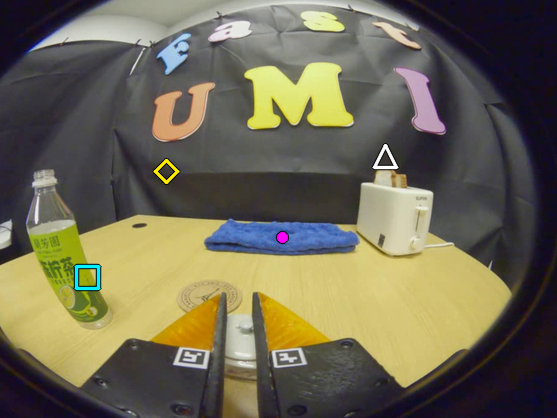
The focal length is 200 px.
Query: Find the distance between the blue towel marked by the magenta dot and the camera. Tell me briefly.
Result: That's 45.4 centimetres.
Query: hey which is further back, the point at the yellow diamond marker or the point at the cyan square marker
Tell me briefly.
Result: Looks like the point at the yellow diamond marker.
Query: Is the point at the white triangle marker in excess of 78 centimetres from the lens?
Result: Nope
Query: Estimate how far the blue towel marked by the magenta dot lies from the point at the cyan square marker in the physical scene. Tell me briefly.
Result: approx 39.5 centimetres
